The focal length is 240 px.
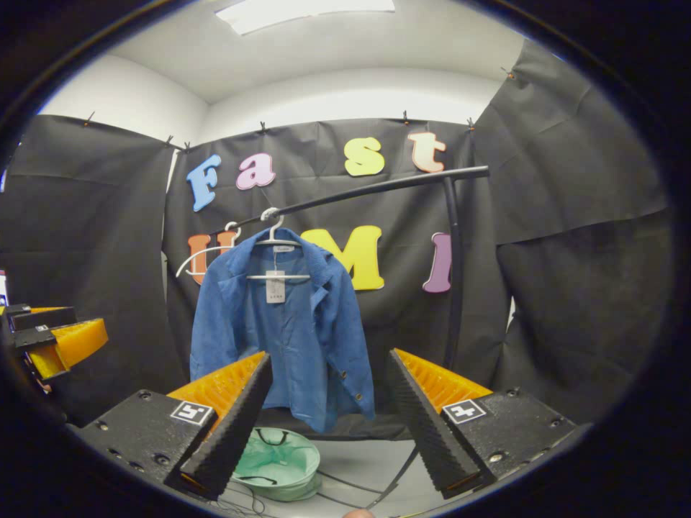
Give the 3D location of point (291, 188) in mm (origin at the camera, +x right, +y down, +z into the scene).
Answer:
(-255, -388, 1034)

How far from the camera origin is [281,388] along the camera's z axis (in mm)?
594

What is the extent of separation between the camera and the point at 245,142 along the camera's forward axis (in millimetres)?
1045

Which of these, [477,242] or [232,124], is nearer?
[477,242]

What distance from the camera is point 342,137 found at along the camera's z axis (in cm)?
104.6

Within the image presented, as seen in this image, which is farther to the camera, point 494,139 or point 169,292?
point 169,292

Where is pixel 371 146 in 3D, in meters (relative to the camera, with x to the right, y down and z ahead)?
(0.140, -0.648, 1.036)

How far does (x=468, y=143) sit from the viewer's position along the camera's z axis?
993mm

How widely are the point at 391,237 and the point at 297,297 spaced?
1.852 ft

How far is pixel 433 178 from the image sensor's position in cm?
31.1

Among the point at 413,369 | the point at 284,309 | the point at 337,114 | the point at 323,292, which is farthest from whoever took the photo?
the point at 337,114

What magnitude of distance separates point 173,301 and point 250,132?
1.172 meters

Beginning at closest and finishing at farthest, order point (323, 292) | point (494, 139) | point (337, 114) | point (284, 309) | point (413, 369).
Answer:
point (413, 369)
point (323, 292)
point (284, 309)
point (494, 139)
point (337, 114)

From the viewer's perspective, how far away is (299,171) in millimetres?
1041

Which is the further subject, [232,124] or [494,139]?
[232,124]

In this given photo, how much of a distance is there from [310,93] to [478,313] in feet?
6.810

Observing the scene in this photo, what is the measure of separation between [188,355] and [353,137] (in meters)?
1.651

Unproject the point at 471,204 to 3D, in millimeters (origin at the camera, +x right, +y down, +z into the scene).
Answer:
(632, -307, 993)

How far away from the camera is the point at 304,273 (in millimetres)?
582

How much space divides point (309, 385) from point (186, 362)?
97.7cm

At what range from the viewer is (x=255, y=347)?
55.0 centimetres

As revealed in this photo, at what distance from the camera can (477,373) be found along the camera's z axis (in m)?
0.929

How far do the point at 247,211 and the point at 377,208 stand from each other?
62.1 centimetres
